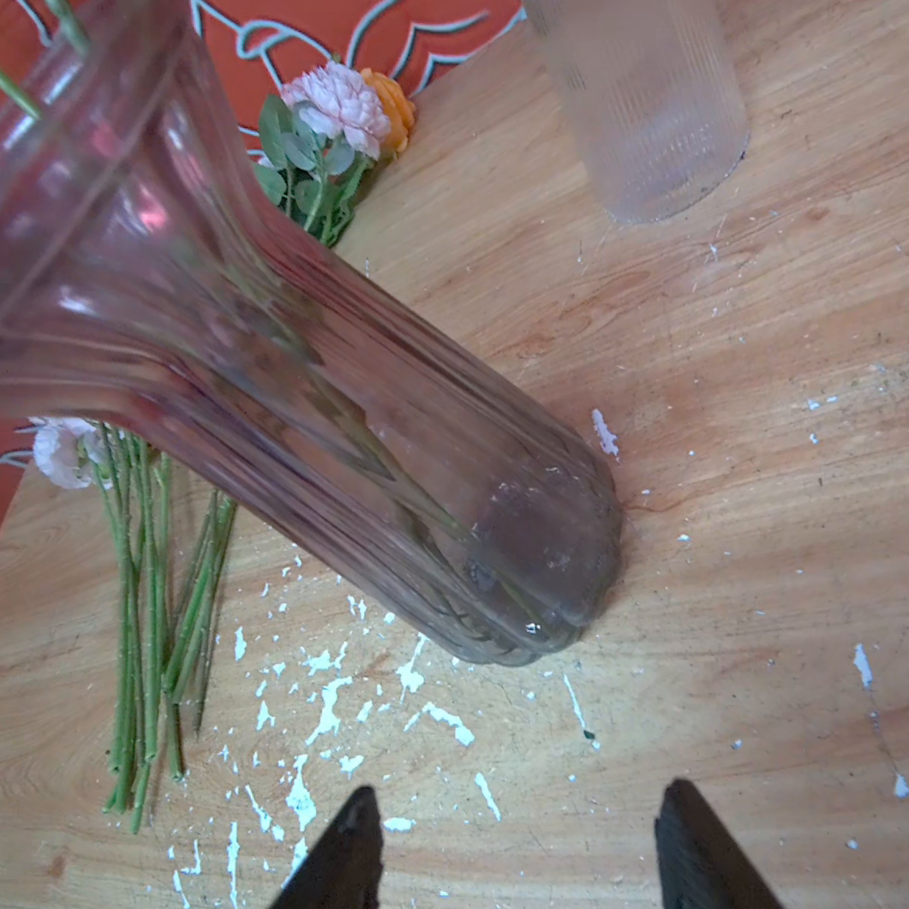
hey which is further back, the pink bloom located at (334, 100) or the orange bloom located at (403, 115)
The orange bloom
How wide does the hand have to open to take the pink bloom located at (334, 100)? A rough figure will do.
Roughly 5 centimetres
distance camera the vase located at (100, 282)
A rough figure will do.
Roughly 9 centimetres
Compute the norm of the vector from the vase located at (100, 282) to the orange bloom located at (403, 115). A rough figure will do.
Roughly 49 centimetres
